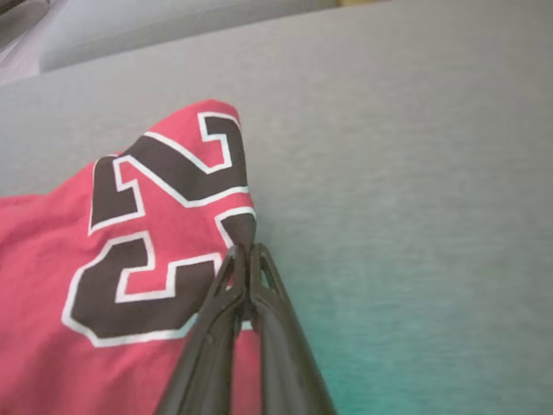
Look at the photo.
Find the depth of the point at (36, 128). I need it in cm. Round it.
Depth: 25 centimeters.
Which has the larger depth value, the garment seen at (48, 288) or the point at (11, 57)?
Probably the point at (11, 57).
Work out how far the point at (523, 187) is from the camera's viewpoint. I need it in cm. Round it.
Looks like 16 centimeters.
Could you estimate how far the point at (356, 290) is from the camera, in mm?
Maybe 139 millimeters.
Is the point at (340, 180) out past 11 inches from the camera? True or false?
False.
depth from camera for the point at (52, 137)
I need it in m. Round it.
The camera is 0.24 meters from the point at (52, 137).
